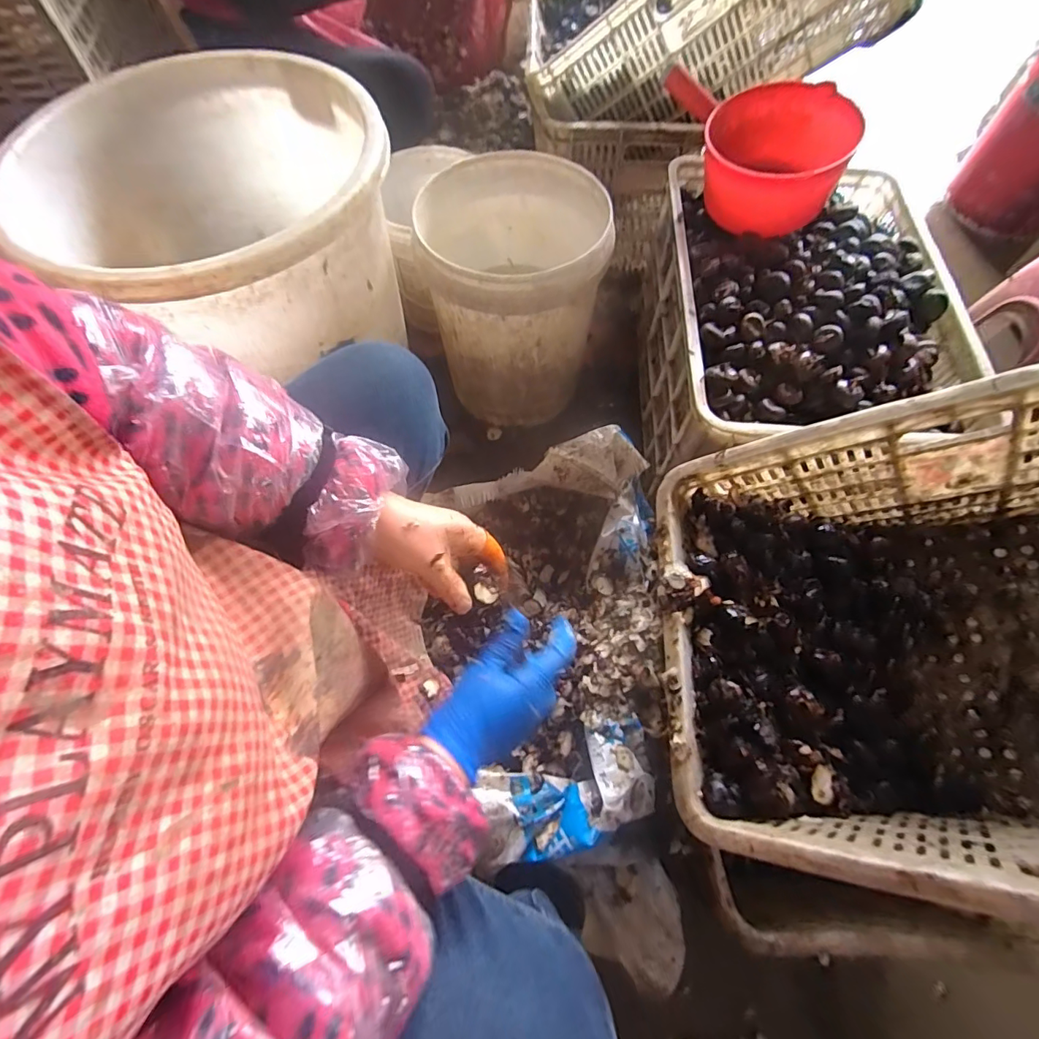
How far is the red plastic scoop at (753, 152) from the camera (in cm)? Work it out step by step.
Endpoints: (684, 109), (860, 109)
Actual size ~ 26.8 cm
Size in the image = 860 - 684 = 176 px
Focal length ~ 490 px
Distance from the camera = focal length * actual size / size in the image = 490 * 26.8 / 176 = 74.6 cm
